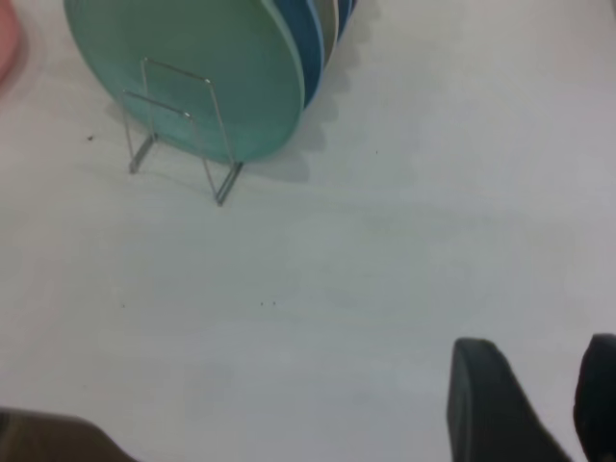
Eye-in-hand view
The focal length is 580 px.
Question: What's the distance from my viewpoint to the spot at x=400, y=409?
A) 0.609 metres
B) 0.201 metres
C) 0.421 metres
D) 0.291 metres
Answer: C

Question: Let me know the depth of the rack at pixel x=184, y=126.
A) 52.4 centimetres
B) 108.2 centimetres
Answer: A

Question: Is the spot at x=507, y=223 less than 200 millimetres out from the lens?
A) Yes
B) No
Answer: B

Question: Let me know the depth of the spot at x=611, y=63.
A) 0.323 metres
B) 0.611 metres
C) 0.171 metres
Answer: B

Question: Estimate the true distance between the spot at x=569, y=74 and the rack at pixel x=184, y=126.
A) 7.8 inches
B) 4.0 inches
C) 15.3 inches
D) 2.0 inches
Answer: C

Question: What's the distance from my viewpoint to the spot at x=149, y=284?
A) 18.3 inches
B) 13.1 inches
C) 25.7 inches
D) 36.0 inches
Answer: A

